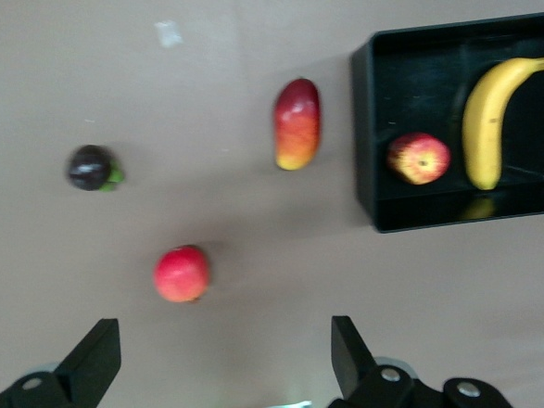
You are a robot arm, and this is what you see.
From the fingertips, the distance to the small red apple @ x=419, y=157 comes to 393 mm.
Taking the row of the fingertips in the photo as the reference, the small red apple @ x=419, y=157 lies above it.
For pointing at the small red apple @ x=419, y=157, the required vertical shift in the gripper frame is up.
